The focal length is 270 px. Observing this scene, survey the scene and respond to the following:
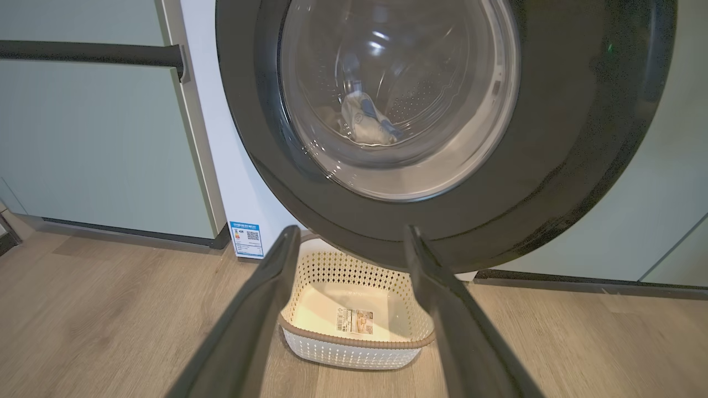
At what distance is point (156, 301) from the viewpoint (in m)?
0.601

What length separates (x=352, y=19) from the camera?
37.6cm

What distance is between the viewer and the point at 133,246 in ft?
2.376

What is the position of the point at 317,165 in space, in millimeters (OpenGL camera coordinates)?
(-59, 46, -454)

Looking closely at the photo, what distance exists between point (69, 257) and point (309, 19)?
2.815 feet

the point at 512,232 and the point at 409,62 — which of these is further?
the point at 409,62

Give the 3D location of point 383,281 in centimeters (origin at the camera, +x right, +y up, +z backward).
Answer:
(7.2, -20.7, -63.1)

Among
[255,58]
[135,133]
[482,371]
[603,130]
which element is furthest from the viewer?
[135,133]

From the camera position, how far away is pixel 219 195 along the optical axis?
1.916 feet

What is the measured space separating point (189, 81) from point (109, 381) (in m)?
0.560

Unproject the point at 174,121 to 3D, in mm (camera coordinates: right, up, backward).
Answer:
(-309, 124, -462)

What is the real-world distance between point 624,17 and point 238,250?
0.728 meters

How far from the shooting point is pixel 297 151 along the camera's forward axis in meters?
0.453

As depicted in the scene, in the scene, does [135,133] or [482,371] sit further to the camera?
[135,133]

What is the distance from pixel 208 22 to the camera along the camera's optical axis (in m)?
0.375

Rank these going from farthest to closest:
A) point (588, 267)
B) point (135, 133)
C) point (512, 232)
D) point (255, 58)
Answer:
1. point (588, 267)
2. point (135, 133)
3. point (255, 58)
4. point (512, 232)

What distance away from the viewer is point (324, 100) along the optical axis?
0.451 m

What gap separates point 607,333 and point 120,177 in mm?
1151

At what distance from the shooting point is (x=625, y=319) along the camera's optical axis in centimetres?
65.2

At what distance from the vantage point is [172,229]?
62.8cm

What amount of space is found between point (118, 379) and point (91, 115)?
484 mm

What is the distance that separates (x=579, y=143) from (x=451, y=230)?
169 mm
